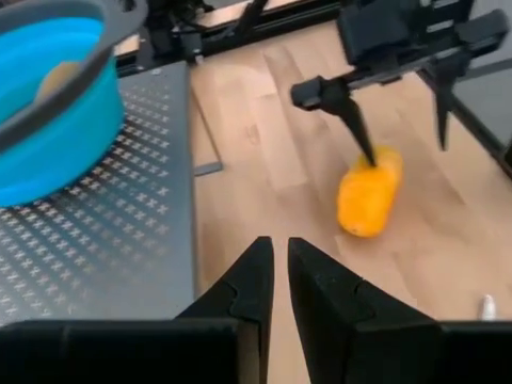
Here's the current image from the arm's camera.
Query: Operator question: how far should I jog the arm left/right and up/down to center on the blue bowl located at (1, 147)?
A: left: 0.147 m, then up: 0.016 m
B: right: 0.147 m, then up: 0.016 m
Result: A
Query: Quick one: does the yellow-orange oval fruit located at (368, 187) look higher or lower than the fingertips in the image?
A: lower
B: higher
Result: B
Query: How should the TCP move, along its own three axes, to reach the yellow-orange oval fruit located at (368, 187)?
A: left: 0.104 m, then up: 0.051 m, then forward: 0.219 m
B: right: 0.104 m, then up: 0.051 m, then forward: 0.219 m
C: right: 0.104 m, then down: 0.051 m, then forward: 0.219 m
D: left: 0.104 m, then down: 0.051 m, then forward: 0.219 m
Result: C
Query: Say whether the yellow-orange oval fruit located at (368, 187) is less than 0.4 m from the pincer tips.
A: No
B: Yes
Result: B
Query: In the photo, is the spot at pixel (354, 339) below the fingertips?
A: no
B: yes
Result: B
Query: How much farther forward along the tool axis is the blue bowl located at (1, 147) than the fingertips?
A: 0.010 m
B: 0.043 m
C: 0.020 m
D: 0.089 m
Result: D
